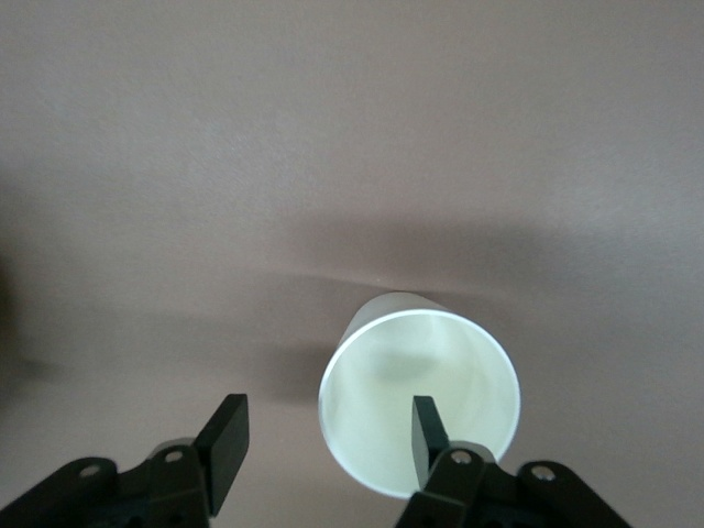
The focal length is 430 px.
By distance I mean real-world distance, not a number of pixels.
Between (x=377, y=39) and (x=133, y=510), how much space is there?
0.726 feet

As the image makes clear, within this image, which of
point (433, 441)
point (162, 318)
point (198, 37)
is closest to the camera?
point (433, 441)

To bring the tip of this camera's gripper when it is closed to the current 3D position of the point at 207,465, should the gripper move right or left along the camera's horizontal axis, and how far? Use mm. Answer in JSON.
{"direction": "left", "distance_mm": 32}

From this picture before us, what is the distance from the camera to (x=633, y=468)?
0.841 feet

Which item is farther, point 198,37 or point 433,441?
point 198,37

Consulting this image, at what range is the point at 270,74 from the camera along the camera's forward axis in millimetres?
220

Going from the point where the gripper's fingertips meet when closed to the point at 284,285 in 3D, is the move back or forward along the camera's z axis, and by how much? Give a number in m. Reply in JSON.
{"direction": "forward", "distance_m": 0.073}

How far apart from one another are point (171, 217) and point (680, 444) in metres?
0.325

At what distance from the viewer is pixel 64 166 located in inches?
8.91

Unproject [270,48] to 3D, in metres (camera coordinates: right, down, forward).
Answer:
(-0.044, -0.113, 0.218)

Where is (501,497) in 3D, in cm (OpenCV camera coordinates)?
(3.6, 5.7, 10.6)

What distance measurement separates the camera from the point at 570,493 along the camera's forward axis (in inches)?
3.91

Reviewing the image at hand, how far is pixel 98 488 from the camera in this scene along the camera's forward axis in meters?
0.102

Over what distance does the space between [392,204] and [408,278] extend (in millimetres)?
42

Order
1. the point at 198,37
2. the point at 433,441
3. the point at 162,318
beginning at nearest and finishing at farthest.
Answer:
the point at 433,441 → the point at 198,37 → the point at 162,318

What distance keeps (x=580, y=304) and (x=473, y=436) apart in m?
0.107

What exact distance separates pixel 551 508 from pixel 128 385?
0.233 metres

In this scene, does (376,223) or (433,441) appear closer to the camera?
(433,441)

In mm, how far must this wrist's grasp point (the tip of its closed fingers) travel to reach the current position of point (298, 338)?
84

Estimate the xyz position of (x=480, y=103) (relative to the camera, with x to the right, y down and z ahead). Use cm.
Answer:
(6.6, -8.7, 22.3)

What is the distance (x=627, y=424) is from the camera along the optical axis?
9.91 inches

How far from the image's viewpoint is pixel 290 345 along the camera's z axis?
0.243 meters

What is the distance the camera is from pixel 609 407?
0.250m

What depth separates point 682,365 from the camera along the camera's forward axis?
246 millimetres

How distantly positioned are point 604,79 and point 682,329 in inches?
5.81

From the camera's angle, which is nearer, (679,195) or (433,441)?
(433,441)

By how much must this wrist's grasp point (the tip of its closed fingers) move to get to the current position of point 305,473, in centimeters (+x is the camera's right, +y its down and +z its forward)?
(-2.0, 6.1, 9.1)
